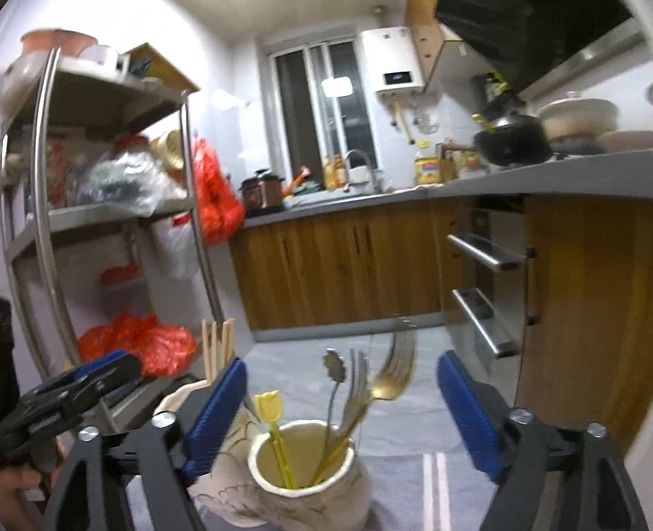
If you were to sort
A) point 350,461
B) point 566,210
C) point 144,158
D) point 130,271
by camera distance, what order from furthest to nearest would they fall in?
1. point 130,271
2. point 144,158
3. point 566,210
4. point 350,461

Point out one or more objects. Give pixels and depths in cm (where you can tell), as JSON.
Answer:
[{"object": "gold fork", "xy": [391, 368], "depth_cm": 18.7}, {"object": "metal shelf rack", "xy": [44, 235]}, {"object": "chopstick pot", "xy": [229, 482], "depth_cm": 16.7}, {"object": "yellow tulip-topped stick", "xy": [274, 420], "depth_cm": 20.5}]

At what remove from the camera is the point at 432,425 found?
868 millimetres

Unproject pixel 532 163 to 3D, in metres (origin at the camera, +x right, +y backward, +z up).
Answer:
(0.699, -0.782, 0.364)

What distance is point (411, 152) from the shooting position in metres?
1.89

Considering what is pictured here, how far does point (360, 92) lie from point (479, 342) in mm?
2002

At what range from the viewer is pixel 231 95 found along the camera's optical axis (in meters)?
1.84

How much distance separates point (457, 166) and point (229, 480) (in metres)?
1.87

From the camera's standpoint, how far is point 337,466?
187 mm

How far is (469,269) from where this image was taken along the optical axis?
2.952ft

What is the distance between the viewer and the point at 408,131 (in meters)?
1.86

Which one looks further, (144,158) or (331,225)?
(331,225)

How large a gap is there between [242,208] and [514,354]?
57.13 inches

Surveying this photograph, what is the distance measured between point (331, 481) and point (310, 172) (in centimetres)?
221.6

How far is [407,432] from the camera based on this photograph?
0.87 metres

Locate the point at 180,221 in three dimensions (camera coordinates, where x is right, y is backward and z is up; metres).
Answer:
(-0.539, -0.978, 0.166)

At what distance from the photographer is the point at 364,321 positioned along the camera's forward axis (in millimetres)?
1654

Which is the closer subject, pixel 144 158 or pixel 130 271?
pixel 144 158
